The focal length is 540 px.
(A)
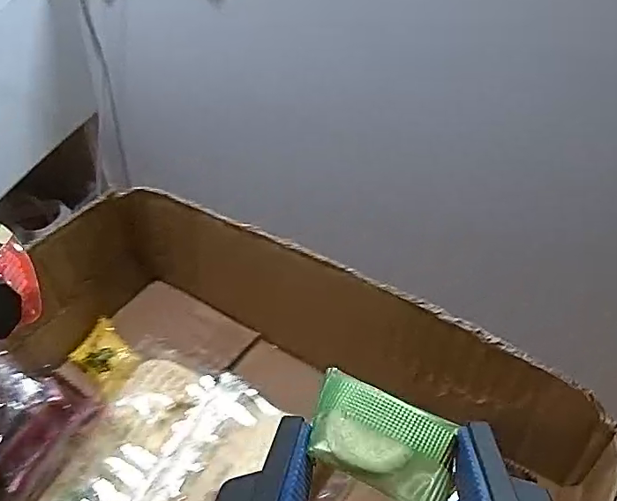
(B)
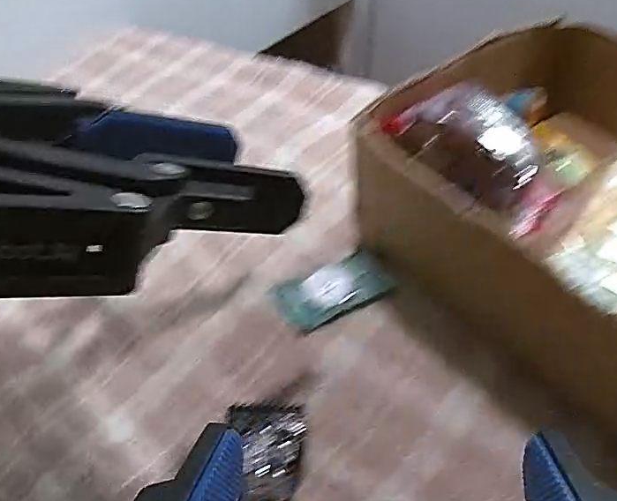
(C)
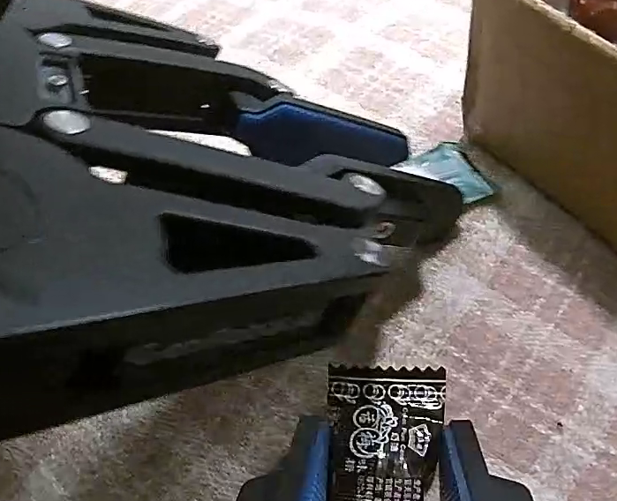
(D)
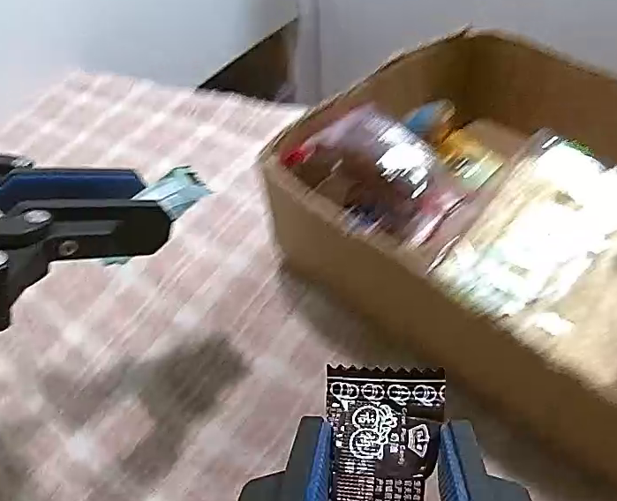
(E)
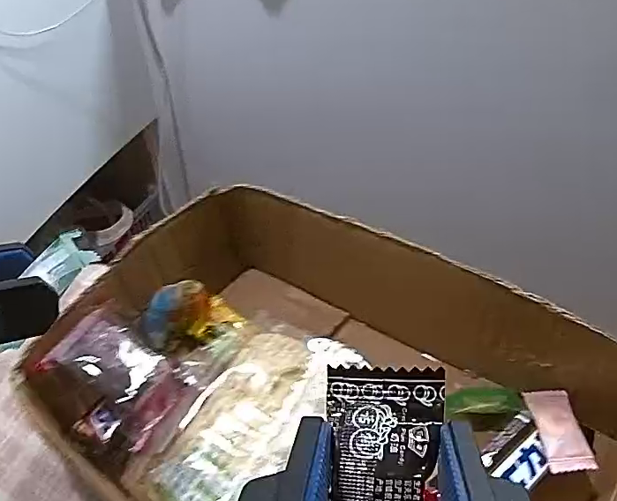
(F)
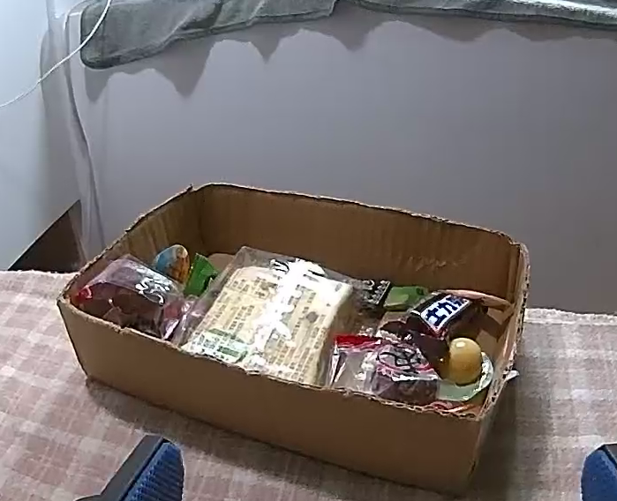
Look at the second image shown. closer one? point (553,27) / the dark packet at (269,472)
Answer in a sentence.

The dark packet at (269,472) is closest.

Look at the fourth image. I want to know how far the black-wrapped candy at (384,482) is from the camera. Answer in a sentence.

Its depth is about 10.9 cm.

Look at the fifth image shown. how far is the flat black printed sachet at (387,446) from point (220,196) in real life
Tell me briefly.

22.0 cm

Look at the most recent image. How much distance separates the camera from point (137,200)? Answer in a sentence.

That's 88.3 cm.

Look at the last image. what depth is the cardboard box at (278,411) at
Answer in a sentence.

Its depth is about 25.7 cm.

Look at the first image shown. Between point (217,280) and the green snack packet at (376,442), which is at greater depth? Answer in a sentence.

Point (217,280) is the farther one.

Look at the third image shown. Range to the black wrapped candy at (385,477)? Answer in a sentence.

It's 11.0 cm away.

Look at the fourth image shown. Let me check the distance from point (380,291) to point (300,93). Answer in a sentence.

It's about 75.8 cm.

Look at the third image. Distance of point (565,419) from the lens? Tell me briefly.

Depth: 11.9 cm.

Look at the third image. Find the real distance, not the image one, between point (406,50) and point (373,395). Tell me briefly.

roughly 14.5 cm

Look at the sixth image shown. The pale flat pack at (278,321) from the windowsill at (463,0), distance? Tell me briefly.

Around 53.6 cm.

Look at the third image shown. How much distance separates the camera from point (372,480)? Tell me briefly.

11.0 cm from the camera.

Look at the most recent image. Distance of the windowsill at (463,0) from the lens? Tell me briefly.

Somewhere near 63.7 cm.

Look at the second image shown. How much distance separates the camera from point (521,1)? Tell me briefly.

Looks like 60.4 cm.

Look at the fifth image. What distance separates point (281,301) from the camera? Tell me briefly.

31.9 cm, roughly.

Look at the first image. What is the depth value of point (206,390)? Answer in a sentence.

It's roughly 19.7 cm from the lens.

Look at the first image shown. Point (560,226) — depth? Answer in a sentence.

It's about 59.8 cm away.

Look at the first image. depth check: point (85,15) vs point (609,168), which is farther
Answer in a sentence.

The more distant is point (85,15).

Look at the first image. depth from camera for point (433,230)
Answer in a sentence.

Point (433,230) sits about 67.6 cm away.

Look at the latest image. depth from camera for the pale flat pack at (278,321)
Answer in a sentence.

The depth is 31.2 cm.

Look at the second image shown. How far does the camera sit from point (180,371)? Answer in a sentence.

That's 20.7 cm.

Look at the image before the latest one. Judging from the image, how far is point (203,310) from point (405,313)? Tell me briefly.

roughly 11.0 cm

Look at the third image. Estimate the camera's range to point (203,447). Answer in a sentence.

It's roughly 12.8 cm from the lens.

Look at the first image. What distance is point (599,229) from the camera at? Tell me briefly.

57.9 cm, roughly.

